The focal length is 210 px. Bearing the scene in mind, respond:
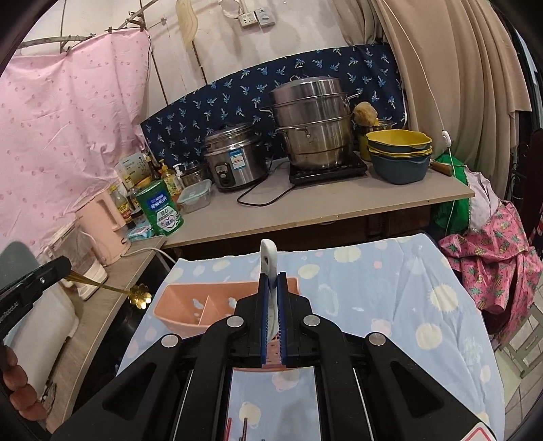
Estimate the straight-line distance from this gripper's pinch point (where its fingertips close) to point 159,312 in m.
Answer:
0.194

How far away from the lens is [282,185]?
0.790 meters

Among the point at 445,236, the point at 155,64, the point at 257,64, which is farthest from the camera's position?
the point at 155,64

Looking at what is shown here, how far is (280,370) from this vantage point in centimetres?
25.9

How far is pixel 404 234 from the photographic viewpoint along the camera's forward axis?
66.9 centimetres

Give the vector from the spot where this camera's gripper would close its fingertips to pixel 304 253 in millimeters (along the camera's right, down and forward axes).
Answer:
(71, 22, 343)

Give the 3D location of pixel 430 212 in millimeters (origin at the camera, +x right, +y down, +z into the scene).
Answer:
(592, -59, 625)

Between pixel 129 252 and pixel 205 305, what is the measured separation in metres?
0.535

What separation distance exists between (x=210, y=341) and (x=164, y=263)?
28.93 inches

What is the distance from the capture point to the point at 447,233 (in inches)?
24.39

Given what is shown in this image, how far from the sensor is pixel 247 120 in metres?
0.947

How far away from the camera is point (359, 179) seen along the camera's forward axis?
2.206ft

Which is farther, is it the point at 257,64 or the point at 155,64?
the point at 155,64

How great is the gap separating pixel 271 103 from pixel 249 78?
1.048ft

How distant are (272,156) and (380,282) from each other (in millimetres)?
894

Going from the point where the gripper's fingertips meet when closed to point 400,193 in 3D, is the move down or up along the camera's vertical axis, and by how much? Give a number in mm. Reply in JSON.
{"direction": "up", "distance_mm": 137}

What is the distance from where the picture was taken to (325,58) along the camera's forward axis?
721 mm

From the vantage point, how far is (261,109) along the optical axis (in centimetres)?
88.1

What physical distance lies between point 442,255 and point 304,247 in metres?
0.443

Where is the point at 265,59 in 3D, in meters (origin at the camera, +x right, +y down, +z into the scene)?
(-0.040, -0.880, 0.836)

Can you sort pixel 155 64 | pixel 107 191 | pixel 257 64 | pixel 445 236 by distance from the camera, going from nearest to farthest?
pixel 107 191, pixel 445 236, pixel 257 64, pixel 155 64

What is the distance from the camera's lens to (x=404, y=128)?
75.5 cm

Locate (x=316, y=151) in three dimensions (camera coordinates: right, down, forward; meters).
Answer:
(0.145, -0.254, 0.653)

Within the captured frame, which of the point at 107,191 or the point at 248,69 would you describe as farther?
the point at 248,69

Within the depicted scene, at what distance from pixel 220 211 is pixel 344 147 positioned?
496 millimetres

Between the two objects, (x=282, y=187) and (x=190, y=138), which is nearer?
(x=282, y=187)

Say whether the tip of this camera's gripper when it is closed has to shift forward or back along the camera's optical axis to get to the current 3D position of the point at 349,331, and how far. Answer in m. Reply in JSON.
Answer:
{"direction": "forward", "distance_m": 0.158}
